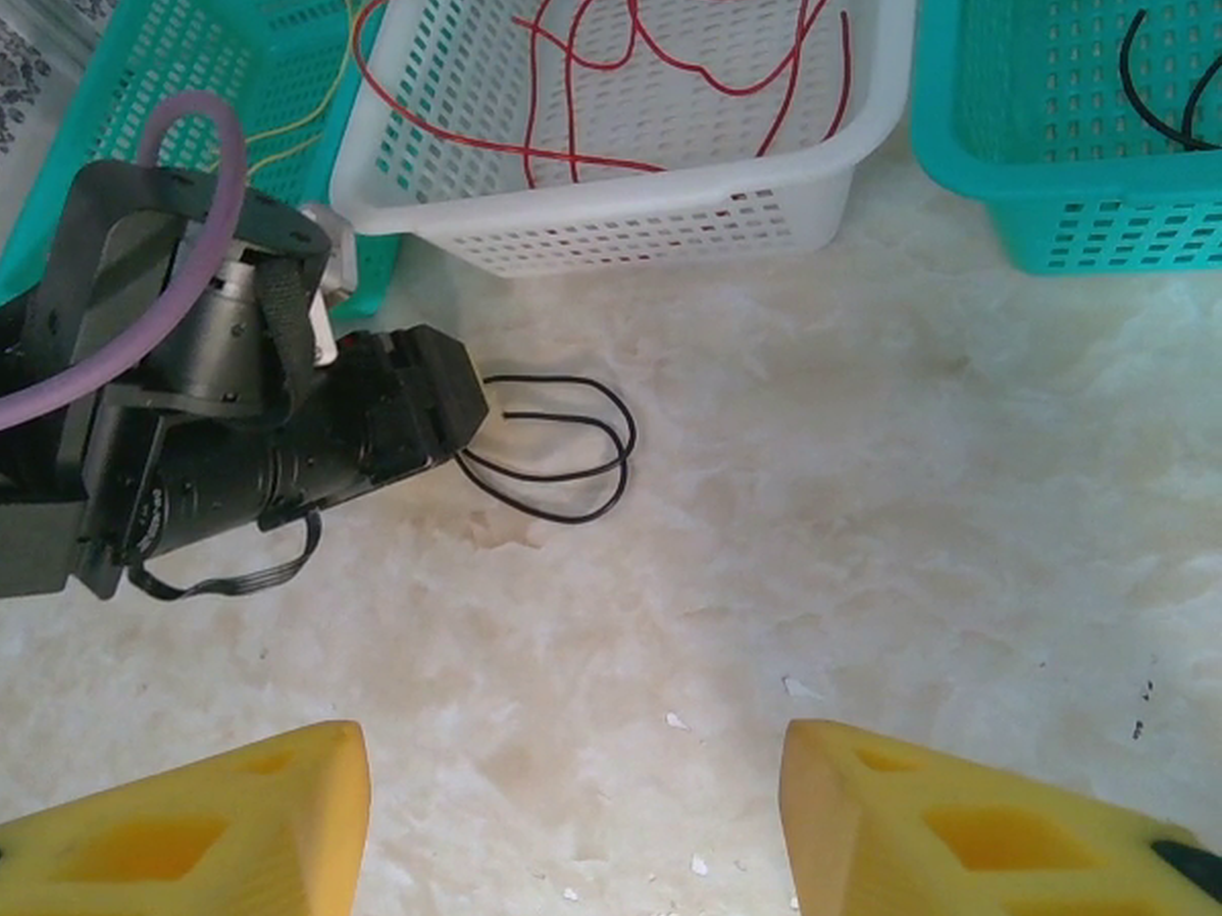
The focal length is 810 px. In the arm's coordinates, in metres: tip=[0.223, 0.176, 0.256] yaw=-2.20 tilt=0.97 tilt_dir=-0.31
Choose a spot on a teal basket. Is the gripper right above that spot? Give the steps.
Teal basket: at (1029, 127)
Going straight down, the gripper lands at: (843, 816)
Offset right in the image ≈ 0.126 m
Offset up in the image ≈ 0.287 m
Image right, in the arm's axes = (cos(yaw), sin(yaw)) = (cos(-2.20), sin(-2.20)) = (-0.589, -0.808)
Image up, in the arm's axes = (-sin(yaw), cos(yaw)) = (0.808, -0.589)
Move = offset right × image right + offset up × image up = 0.126 × (-0.589, -0.808) + 0.287 × (0.808, -0.589) = (0.158, -0.271) m
Target = tip + move = (0.223, 0.176) + (0.158, -0.271) = (0.381, -0.095) m
Length of the move = √(0.158² + (-0.271)²) = 0.314 m
Lined up (within 0.02 m)? 0.314 ≥ 0.02, so no
